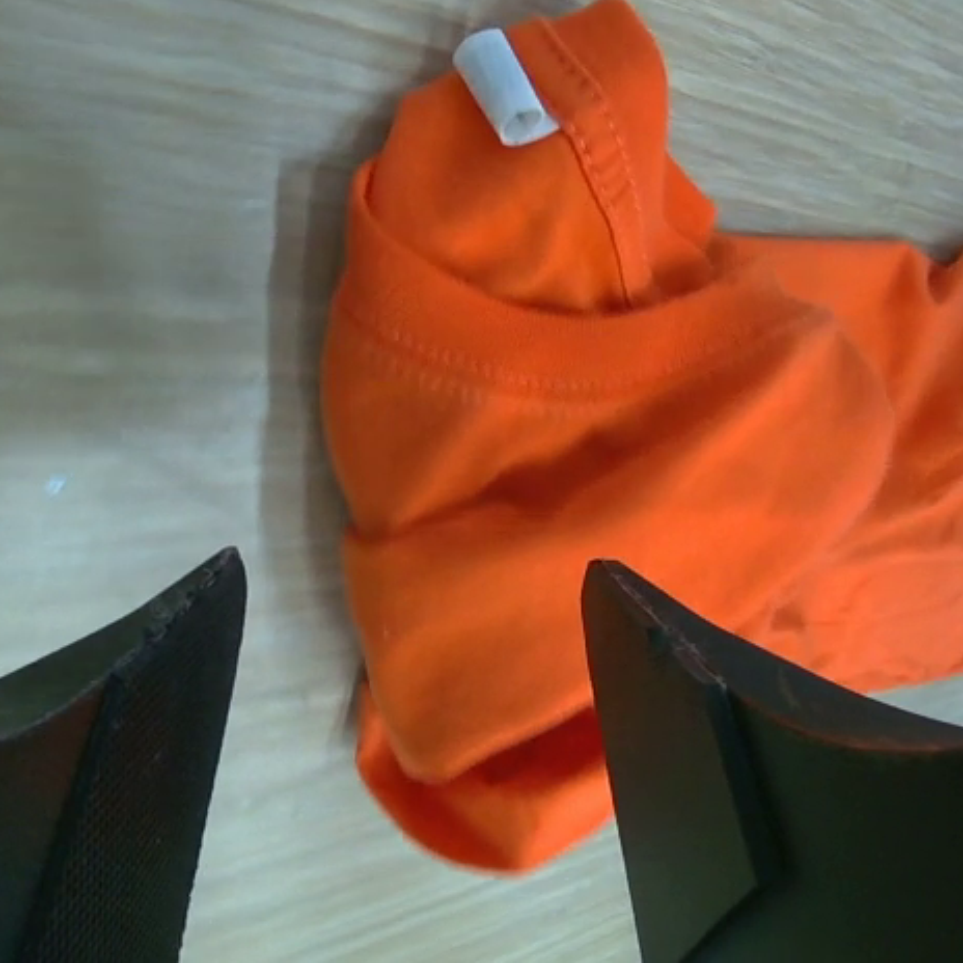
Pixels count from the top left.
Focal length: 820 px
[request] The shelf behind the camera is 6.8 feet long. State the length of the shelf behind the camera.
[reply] 6.8 feet
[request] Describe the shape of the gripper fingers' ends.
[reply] Tapered to a point
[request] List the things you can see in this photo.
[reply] An orange garment with a white tag lies on a pale wood-grain surface, with two dark gripper fingers in front.
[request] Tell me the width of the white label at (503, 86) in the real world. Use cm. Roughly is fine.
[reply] 1 cm
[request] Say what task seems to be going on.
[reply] Picking up or folding a garment
